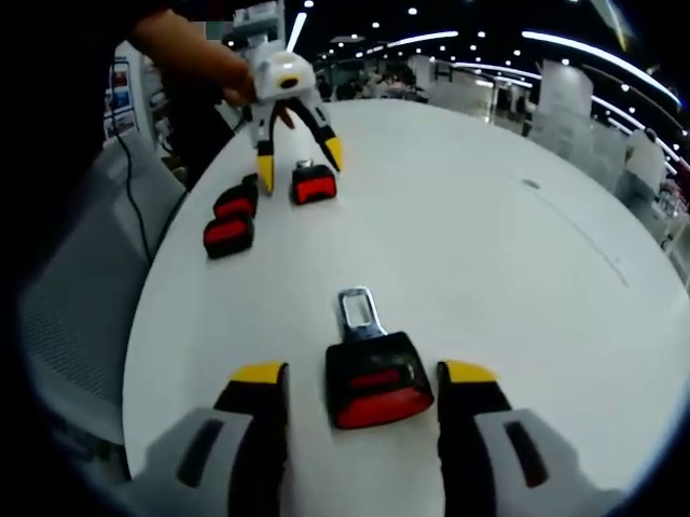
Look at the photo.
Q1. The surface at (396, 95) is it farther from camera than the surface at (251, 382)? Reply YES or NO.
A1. YES

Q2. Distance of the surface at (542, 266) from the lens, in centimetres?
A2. 17.5 centimetres

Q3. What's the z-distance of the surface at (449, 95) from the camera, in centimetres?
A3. 124.4 centimetres

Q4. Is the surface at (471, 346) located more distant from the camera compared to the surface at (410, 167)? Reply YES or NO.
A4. NO

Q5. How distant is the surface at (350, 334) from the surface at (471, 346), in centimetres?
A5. 8.2 centimetres

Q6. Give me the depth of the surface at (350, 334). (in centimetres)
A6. 12.8 centimetres

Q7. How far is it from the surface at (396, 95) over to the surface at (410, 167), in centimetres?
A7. 527.9 centimetres

